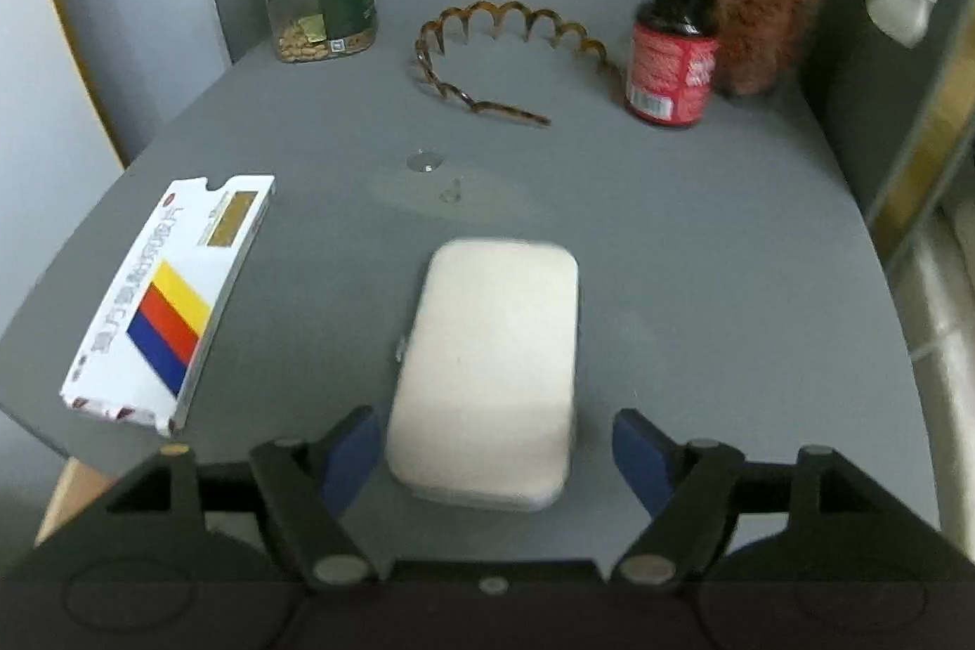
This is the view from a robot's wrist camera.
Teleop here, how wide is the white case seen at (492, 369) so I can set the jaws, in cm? 6.2 centimetres
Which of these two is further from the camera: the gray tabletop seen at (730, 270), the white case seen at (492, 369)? The gray tabletop
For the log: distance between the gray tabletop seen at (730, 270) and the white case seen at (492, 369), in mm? 137 millimetres
